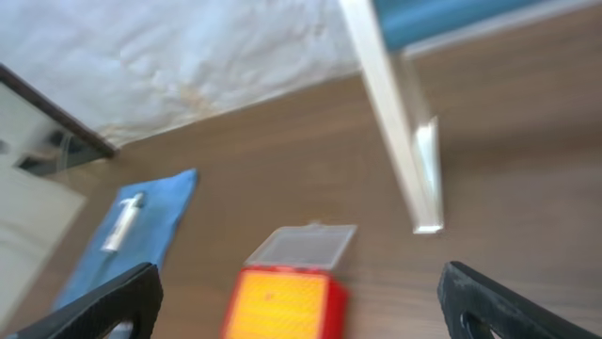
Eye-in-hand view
Given 70 cm, is the orange tip box nearer the camera than that? Yes or no?
yes
